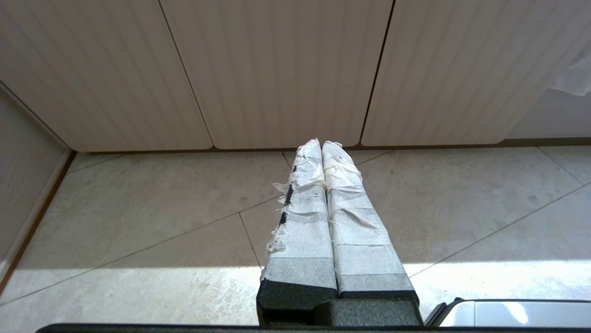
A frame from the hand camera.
range to the spot at pixel 272,124 (mm): 809
the spot at pixel 457,238 or the spot at pixel 498,41 nearer camera: spot at pixel 498,41
foreground pick, the spot at pixel 501,317 vs the spot at pixel 372,93: spot at pixel 501,317
